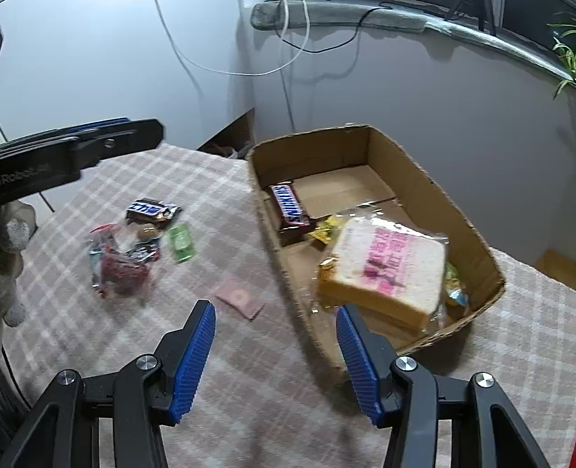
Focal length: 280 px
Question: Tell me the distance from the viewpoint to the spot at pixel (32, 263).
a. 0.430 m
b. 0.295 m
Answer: b.

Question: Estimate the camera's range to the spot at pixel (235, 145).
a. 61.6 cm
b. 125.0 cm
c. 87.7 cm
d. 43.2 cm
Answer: c.

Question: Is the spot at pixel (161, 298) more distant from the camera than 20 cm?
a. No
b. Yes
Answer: b.

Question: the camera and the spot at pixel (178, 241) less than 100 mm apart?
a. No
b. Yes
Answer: a.

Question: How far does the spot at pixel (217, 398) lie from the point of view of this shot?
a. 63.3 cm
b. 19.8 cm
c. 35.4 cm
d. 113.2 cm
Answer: b.

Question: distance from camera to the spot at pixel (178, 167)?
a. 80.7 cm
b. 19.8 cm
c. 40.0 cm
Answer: c.

